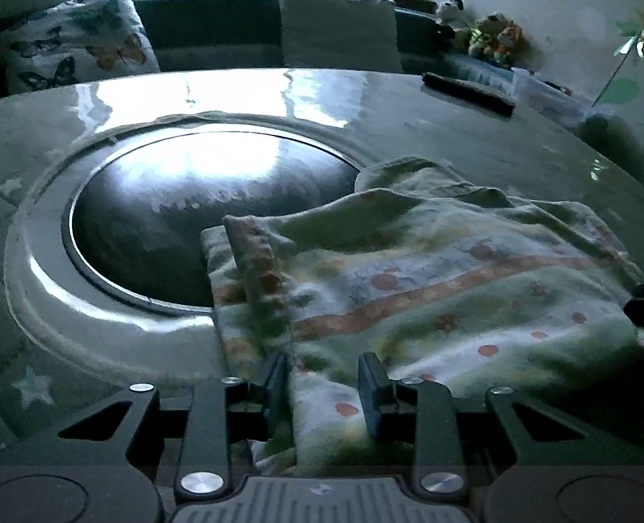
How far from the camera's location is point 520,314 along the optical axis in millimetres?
189

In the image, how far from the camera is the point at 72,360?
160 millimetres

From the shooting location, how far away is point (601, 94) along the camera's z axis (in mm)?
1186

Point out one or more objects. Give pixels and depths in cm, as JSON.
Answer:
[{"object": "bench cushions", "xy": [79, 41], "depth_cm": 117.8}, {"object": "round dark plate", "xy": [187, 220], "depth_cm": 25.8}, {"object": "cloth", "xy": [431, 287], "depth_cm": 20.4}]

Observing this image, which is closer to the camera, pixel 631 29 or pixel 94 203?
pixel 94 203

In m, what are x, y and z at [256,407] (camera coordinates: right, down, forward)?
(-0.017, 0.037, 0.100)

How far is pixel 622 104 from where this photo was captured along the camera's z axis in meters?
1.237

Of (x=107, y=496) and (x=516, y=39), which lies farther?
(x=516, y=39)

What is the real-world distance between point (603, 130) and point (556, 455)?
1.750m

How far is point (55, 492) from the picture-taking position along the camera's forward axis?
50 mm

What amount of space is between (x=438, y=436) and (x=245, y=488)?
3.9 cm

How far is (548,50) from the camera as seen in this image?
59.95 inches

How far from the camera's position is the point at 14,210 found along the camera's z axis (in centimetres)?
23.5

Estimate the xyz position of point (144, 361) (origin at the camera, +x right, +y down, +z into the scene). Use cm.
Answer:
(-8.0, 4.5, 17.0)

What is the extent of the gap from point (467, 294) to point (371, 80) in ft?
1.626

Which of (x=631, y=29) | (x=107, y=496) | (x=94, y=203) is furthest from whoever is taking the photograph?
(x=631, y=29)

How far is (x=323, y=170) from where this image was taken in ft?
1.094

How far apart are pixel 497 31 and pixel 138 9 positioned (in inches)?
66.99
